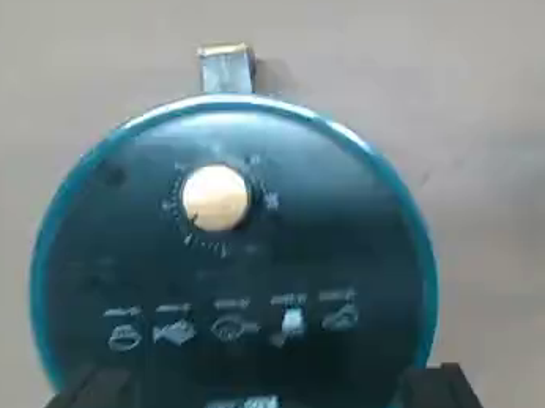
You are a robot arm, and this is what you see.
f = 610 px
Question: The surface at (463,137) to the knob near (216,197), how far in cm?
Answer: They're about 33.9 cm apart.

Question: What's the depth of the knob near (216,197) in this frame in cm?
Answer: Approximately 28.9 cm.

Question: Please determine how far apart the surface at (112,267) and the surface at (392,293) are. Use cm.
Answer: My estimate is 14.3 cm.

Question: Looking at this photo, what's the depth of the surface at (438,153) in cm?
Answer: 55.7 cm, roughly.

